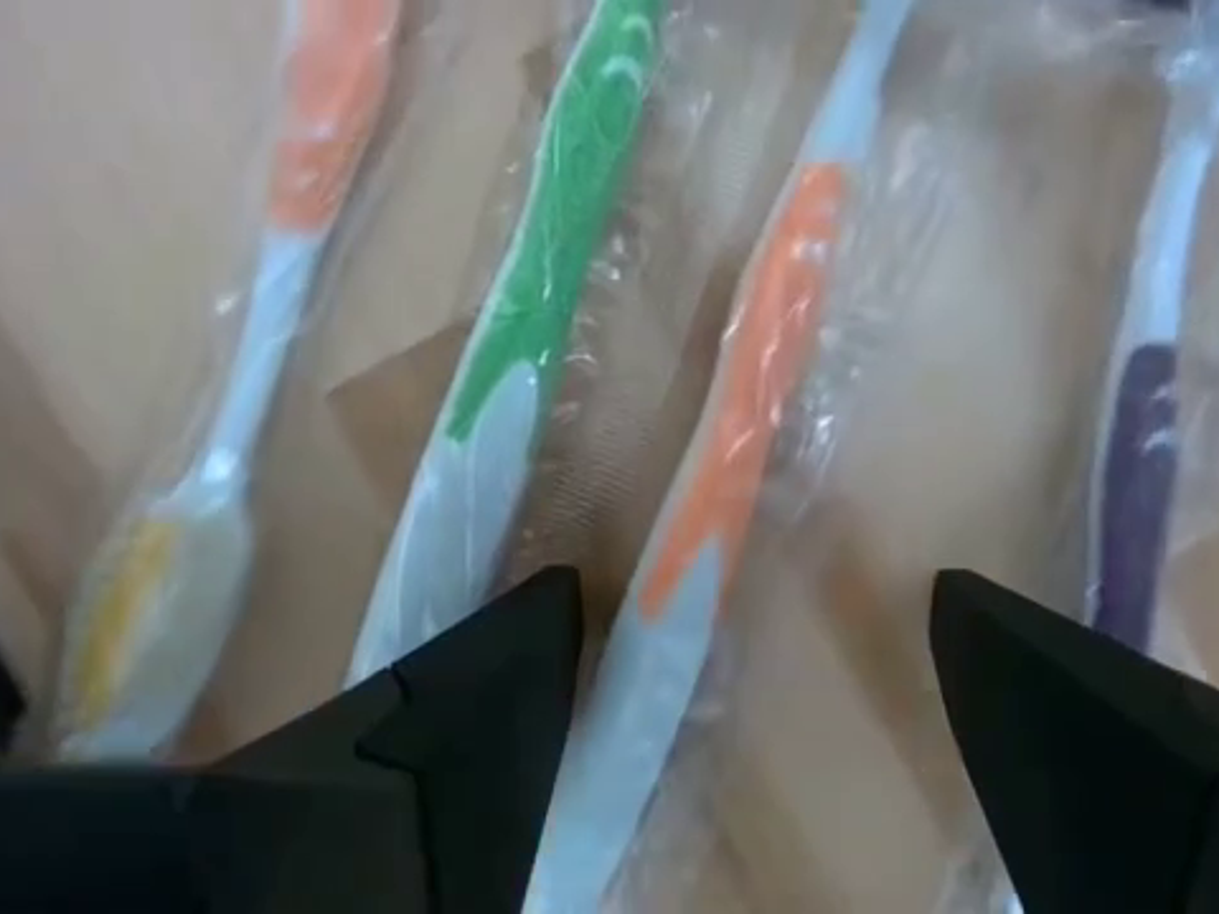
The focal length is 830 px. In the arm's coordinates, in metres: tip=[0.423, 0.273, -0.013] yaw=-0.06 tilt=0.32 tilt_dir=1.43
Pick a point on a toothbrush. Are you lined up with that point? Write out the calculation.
Toothbrush: at (432, 585)
Spot straight below the gripper: (758, 601)
Offset right in the image ≈ -0.039 m
Offset up in the image ≈ 0.005 m
Image right, in the arm's axes = (cos(yaw), sin(yaw)) = (cos(-0.06), sin(-0.06)) = (0.998, -0.060)
Image up, in the arm's axes = (-sin(yaw), cos(yaw)) = (0.060, 0.998)
Move = offset right × image right + offset up × image up = -0.039 × (0.998, -0.060) + 0.005 × (0.060, 0.998) = (-0.039, 0.007) m
Target = tip + move = (0.423, 0.273) + (-0.039, 0.007) = (0.384, 0.280) m
Length of the move = √((-0.039)² + 0.007²) = 0.040 m
Lined up (within 0.02 m)? 0.040 ≥ 0.02, so no
